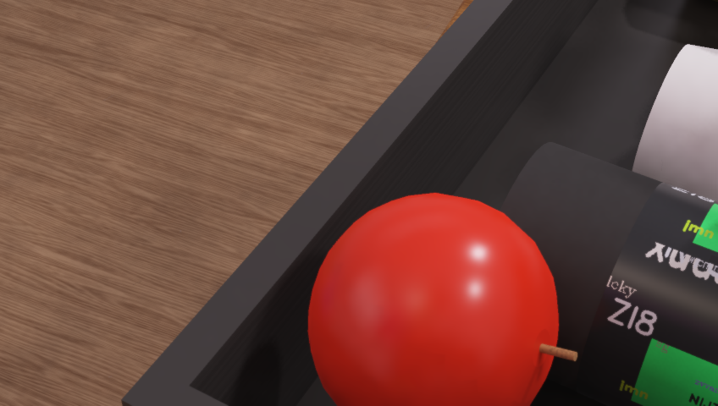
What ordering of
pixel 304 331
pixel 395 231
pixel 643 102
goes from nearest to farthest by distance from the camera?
pixel 395 231, pixel 304 331, pixel 643 102

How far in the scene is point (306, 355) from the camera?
38.7 cm

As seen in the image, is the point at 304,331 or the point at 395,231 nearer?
the point at 395,231

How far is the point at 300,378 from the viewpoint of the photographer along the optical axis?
1.277 ft

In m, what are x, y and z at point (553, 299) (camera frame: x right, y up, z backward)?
(0.055, -0.027, -0.322)

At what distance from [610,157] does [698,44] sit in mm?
98

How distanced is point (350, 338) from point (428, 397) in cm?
2.6

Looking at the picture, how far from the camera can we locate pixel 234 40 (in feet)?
5.72

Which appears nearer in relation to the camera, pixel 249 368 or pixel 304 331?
pixel 249 368

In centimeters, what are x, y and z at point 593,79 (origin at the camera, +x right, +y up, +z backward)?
(10.8, 5.7, -52.7)

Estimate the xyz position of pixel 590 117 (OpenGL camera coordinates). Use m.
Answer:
(0.103, 0.038, -0.507)

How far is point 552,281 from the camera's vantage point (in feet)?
1.08

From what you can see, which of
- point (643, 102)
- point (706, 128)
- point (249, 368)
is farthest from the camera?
point (643, 102)

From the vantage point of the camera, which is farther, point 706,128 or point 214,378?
point 706,128

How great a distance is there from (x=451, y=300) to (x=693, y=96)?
6.23 inches

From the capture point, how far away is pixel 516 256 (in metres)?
0.31

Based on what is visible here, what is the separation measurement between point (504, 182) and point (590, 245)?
0.412 ft

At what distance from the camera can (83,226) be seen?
146.0 cm

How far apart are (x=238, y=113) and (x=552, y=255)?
1.29 m

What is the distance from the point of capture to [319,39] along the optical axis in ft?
5.74

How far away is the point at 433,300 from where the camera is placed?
298 mm

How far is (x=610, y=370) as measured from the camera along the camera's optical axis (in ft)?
1.17

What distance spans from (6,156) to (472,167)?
1193mm
